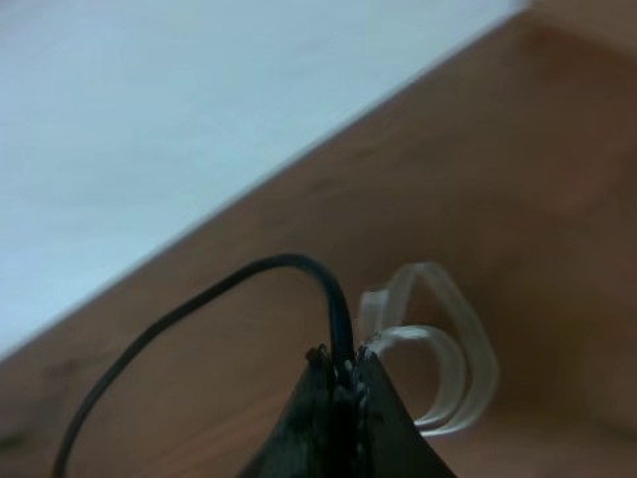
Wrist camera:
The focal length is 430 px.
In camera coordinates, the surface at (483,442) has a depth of 0.387 m.
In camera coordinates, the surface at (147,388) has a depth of 0.560 m.
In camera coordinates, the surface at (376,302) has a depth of 0.509 m.
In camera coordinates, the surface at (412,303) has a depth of 0.491 m.
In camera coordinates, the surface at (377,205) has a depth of 0.593 m.
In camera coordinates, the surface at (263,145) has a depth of 0.665 m.
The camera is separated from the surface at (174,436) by 0.506 m.
